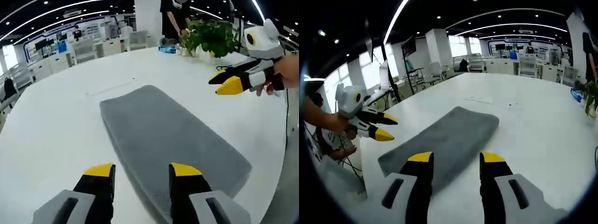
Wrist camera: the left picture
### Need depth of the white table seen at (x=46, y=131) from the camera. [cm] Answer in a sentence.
In camera coordinates, the white table seen at (x=46, y=131) has a depth of 26.5 centimetres.

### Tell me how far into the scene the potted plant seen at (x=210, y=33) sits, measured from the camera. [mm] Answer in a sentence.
The z-distance from the camera to the potted plant seen at (x=210, y=33) is 540 millimetres.

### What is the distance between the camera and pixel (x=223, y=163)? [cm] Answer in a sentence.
Pixel (x=223, y=163) is at a depth of 17.3 centimetres.

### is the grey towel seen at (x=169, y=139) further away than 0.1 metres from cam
yes

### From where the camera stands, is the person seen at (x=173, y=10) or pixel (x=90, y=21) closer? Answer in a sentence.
The nearer to the camera, of the person seen at (x=173, y=10) and pixel (x=90, y=21), is the person seen at (x=173, y=10).

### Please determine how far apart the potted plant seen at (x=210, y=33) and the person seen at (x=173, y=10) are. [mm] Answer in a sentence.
The distance of the potted plant seen at (x=210, y=33) from the person seen at (x=173, y=10) is about 1161 millimetres.

